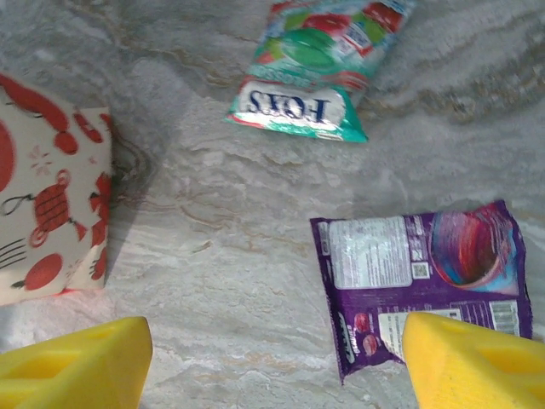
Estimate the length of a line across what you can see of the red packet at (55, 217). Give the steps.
True size ≈ 17.8 cm
Endpoints: (55, 96), (55, 293)
Size in the image = 293 - 96 = 197 px
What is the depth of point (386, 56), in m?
0.300
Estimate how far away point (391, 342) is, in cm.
25.4
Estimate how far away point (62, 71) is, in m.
0.404
